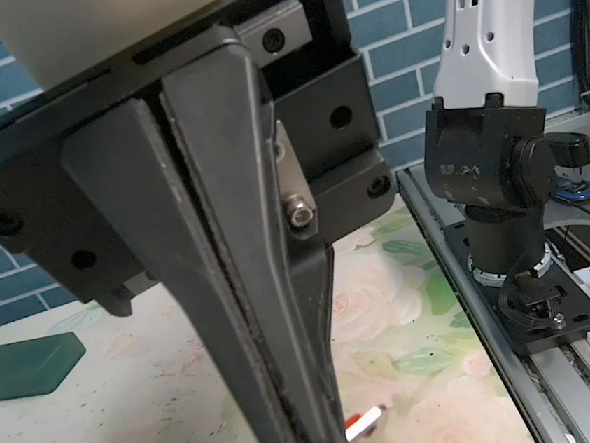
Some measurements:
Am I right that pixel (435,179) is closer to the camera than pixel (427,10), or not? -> Yes.
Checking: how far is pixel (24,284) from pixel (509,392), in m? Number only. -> 0.714
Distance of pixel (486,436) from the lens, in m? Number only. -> 0.282
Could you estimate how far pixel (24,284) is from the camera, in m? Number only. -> 0.754
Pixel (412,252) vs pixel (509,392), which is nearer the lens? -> pixel (509,392)
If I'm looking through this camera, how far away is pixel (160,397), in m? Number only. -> 0.437
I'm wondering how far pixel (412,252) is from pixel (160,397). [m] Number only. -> 0.283
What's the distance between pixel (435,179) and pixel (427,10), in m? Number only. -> 0.335
